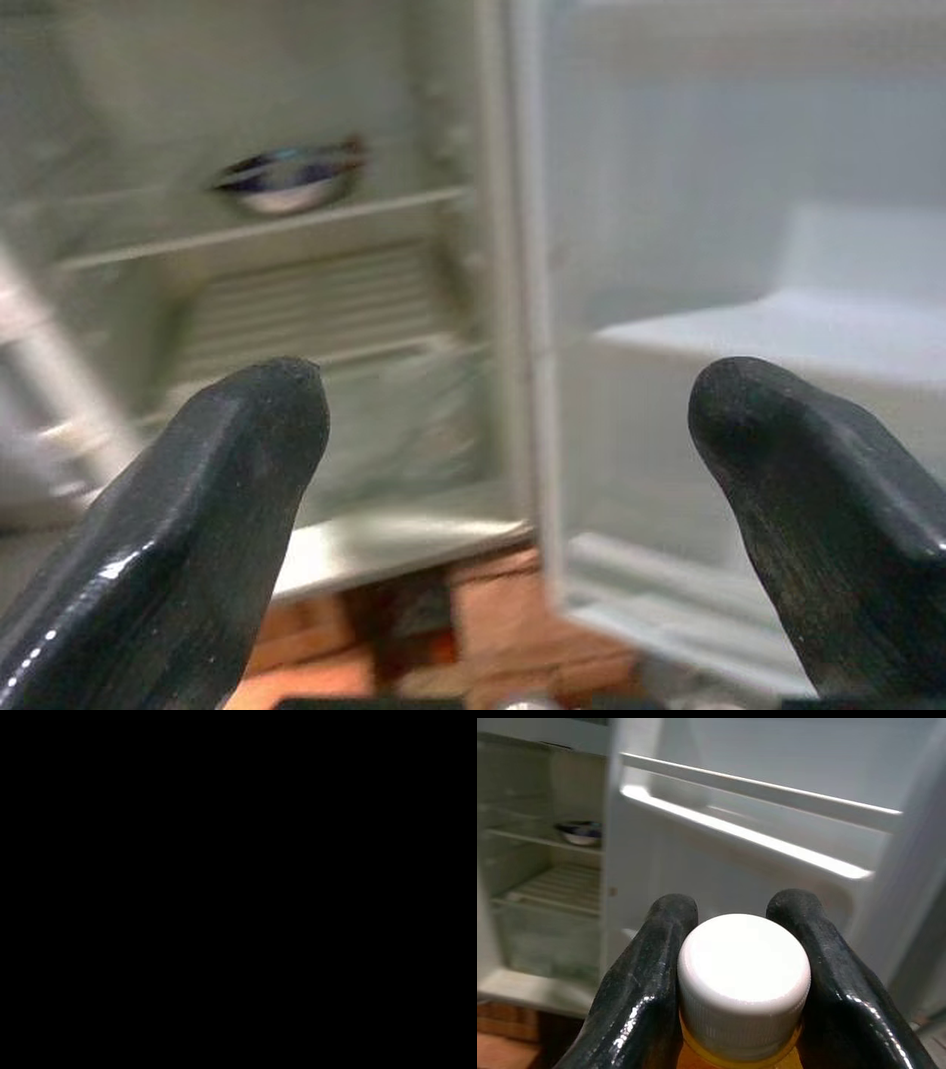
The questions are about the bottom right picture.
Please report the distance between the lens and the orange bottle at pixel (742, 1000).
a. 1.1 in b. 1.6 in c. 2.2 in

c

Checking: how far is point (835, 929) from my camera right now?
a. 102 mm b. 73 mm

b

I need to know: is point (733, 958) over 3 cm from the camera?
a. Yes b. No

a

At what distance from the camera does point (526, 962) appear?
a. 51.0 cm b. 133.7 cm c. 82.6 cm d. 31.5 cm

c

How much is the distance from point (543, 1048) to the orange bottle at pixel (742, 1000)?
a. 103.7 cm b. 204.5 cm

a

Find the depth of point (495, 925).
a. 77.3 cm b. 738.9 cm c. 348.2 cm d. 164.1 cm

a

